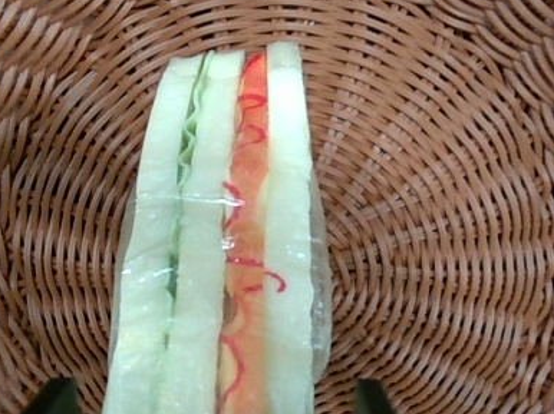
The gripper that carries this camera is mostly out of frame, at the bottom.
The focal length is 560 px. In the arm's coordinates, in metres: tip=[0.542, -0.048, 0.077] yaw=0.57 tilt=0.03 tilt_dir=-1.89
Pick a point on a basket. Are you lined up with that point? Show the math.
Basket: pixel (510, 70)
Going straight down, the gripper lands at: (219, 395)
Gap right in the image ≈ 0.104 m
Gap up in the image ≈ 0.096 m
Image right, in the arm's axes = (cos(yaw), sin(yaw)) = (cos(0.57), sin(0.57)) = (0.842, 0.540)
Image up, in the arm's axes = (-sin(yaw), cos(yaw)) = (-0.540, 0.842)
Move = gap right × image right + gap up × image up = 0.104 × (0.842, 0.540) + 0.096 × (-0.540, 0.842) = (0.036, 0.137) m
New position = tip + move = (0.542, -0.048) + (0.036, 0.137) = (0.578, 0.089) m
Length of the move = √(0.036² + 0.137²) = 0.142 m
Lined up (within 0.02 m)? 0.142 ≥ 0.02, so no
